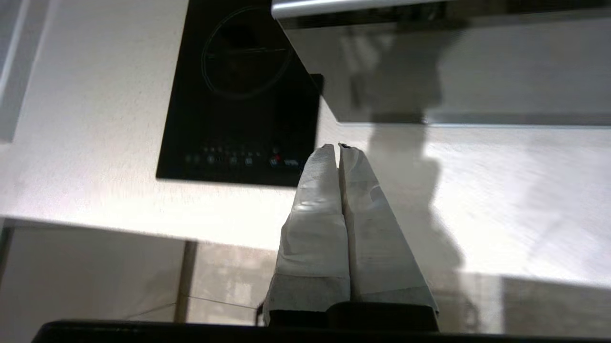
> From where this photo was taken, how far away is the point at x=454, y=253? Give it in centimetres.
approximately 41.1 cm
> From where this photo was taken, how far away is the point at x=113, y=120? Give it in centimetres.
approximately 63.7 cm
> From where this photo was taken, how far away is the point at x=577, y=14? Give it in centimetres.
approximately 20.7 cm
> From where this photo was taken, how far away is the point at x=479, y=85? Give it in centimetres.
approximately 31.1 cm
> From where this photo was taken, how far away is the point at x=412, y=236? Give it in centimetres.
approximately 42.9 cm
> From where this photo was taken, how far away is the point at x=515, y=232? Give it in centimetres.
approximately 39.5 cm
